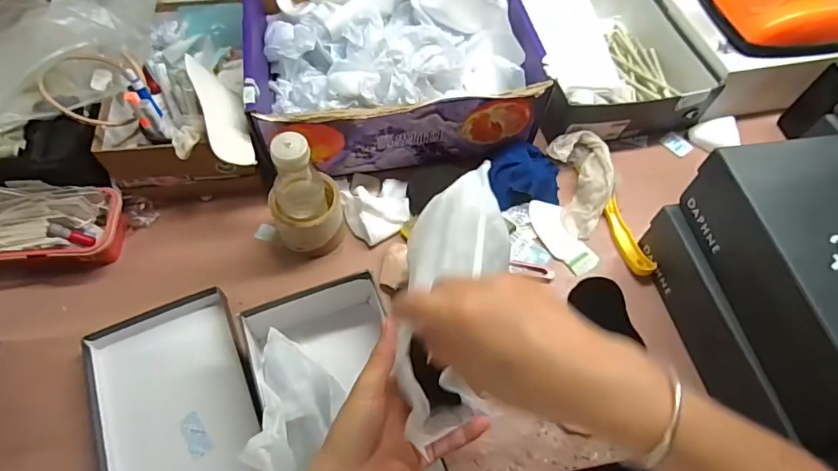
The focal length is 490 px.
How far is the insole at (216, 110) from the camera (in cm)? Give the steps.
Opposite edges: (194, 58), (228, 163)
Real size ≈ 14.0 cm
Size in the image = √((228 - 194)² + (163 - 58)²) = 110 px
Distance = focal length · real size / size in the image = 490 · 14.0 / 110 = 62.4 cm
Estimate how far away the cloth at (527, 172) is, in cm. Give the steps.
Opposite edges: (488, 171), (558, 171)
Real size ≈ 10.3 cm
Size in the image = 558 - 488 = 70 px
Distance = focal length · real size / size in the image = 490 · 10.3 / 70 = 72.1 cm
